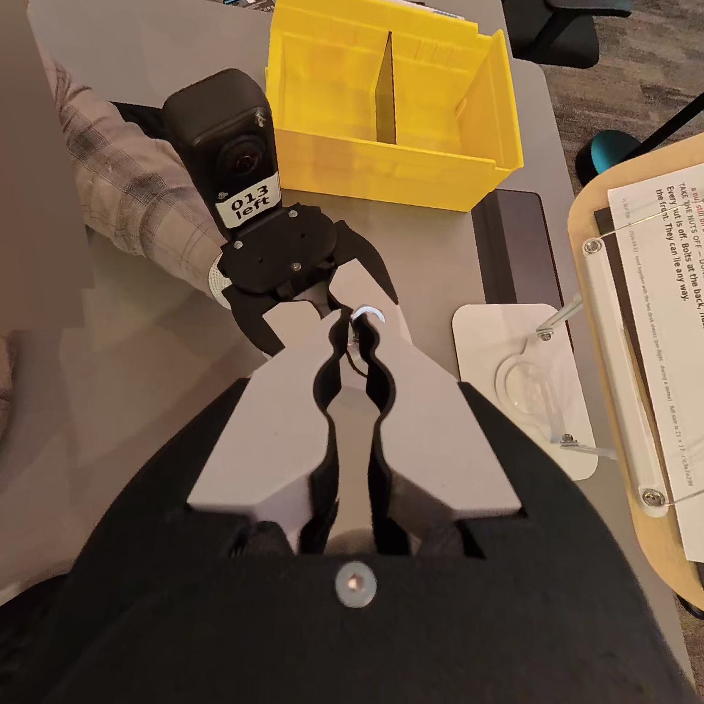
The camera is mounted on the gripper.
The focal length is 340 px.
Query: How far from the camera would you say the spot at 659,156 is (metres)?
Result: 0.275 metres
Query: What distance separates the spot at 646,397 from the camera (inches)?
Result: 10.0 inches
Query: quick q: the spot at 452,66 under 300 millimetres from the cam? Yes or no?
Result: no
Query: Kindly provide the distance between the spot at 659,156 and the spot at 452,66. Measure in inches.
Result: 12.8 inches
